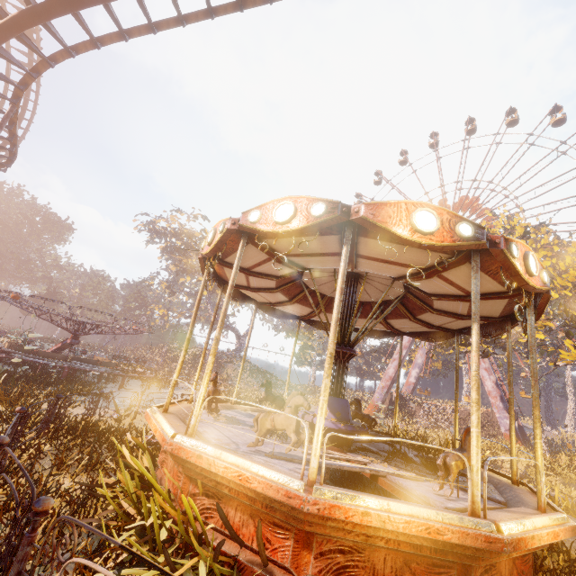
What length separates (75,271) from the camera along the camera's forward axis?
2724 inches

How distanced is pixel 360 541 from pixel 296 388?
56.5 meters

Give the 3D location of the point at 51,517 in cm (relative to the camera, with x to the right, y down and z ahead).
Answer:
(-363, 353, 442)

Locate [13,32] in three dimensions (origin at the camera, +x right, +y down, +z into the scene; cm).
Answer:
(-741, -690, 779)

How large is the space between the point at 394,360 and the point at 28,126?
45.4 m

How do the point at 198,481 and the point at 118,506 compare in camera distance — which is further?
the point at 118,506

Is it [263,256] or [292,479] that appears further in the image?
[263,256]

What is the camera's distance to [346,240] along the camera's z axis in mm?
4164

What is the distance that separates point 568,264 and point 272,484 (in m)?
23.0

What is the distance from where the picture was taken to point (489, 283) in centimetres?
517

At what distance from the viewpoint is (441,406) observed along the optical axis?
34.3 m

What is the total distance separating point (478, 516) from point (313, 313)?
6.83 meters

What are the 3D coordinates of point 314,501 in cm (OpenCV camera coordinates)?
(27, 218, 294)

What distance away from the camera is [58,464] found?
20.2ft

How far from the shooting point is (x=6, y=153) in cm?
2409

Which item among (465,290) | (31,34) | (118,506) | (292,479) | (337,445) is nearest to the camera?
(292,479)

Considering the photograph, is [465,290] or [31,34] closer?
[465,290]

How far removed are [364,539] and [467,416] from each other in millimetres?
37333

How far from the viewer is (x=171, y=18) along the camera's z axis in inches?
351

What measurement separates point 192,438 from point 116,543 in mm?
1663

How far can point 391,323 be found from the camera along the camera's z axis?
9.15 metres

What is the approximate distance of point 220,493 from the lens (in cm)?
381

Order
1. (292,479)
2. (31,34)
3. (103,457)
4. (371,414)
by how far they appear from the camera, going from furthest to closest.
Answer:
(371,414) → (31,34) → (103,457) → (292,479)
